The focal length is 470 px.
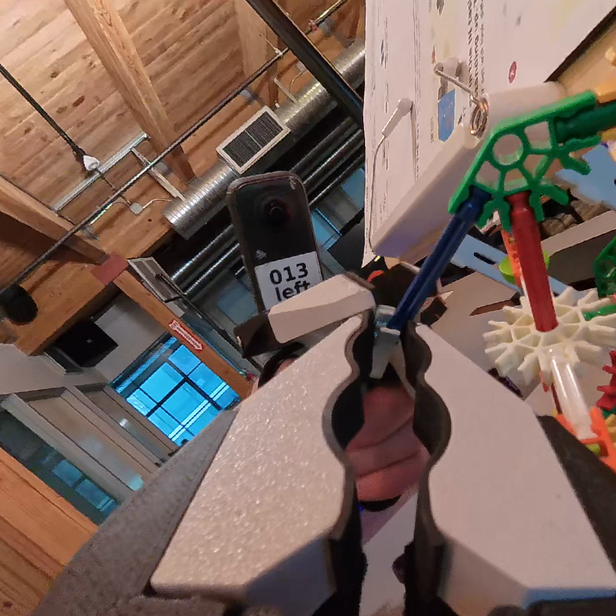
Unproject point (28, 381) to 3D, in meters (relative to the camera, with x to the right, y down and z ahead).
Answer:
(-2.556, 0.770, 4.967)

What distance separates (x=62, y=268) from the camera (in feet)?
18.211

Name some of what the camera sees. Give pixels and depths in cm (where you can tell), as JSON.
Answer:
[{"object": "grey clip", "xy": [385, 350]}, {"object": "blue rod", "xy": [430, 267], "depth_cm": 12.5}]

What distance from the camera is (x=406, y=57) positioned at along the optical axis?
32.8 centimetres

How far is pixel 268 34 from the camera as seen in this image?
469.1 cm

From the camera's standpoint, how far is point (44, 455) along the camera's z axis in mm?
4465

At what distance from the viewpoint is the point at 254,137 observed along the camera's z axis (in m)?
5.077

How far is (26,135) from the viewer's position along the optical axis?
13.171 feet

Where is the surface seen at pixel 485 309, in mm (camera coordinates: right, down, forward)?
(286, 8, 710)

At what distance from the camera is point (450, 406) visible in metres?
0.090

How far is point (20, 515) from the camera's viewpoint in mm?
774
